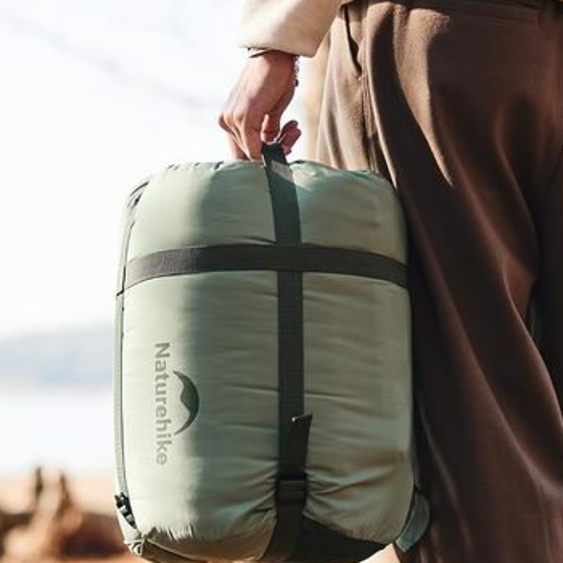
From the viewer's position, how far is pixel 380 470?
85.8 inches

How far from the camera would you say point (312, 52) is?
7.55 ft

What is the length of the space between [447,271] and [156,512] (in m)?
0.62

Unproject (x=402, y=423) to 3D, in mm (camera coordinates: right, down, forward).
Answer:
(194, 228, 2223)

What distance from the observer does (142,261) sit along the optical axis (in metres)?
2.21

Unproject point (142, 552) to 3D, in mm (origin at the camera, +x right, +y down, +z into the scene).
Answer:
(-227, 442, 2236)

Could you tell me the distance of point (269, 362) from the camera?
2135 mm

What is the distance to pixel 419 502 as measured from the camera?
234 centimetres

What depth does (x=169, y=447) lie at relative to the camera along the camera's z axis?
2.15 meters

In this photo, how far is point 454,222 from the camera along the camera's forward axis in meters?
2.30

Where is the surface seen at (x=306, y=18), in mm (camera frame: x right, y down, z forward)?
(39, -422, 2280)

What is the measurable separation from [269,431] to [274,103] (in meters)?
0.56

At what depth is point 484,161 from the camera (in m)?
2.33

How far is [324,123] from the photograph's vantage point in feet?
8.31

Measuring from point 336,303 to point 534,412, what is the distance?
1.36 ft

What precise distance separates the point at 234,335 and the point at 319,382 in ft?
0.50

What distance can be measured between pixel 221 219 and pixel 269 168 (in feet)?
0.42

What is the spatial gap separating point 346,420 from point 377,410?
6 centimetres
